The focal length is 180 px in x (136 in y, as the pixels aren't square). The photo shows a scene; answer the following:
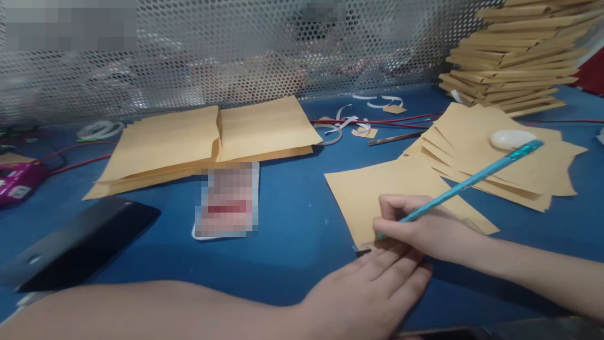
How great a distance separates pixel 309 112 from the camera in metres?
0.469

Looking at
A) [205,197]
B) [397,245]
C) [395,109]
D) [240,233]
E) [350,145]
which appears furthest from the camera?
[395,109]

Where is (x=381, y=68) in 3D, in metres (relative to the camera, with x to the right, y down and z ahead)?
(0.231, -0.392, 0.507)

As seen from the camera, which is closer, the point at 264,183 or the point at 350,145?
the point at 264,183

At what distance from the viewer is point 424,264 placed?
0.591 ft

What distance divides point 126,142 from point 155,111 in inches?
7.70

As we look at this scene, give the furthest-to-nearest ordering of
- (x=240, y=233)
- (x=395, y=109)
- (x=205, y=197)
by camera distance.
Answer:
(x=395, y=109) → (x=205, y=197) → (x=240, y=233)

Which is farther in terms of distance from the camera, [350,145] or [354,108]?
[354,108]

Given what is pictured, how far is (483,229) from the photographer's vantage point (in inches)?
7.88

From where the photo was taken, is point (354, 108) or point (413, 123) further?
point (354, 108)

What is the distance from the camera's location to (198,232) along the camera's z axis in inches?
9.74

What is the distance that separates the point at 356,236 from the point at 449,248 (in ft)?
0.315

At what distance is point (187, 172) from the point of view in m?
0.293

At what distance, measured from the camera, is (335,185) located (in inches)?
10.56

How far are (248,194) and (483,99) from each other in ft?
1.730

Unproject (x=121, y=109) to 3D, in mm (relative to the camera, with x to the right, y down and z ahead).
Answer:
(-500, -223, 549)

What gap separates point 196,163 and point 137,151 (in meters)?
0.169

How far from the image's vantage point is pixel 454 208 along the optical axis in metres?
0.225

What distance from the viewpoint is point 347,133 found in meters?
0.377

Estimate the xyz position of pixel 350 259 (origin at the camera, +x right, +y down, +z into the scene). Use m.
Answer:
(0.057, 0.141, 0.202)

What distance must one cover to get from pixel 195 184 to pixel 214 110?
1.015 feet

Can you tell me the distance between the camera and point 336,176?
11.03 inches

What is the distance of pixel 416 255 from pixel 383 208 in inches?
3.07
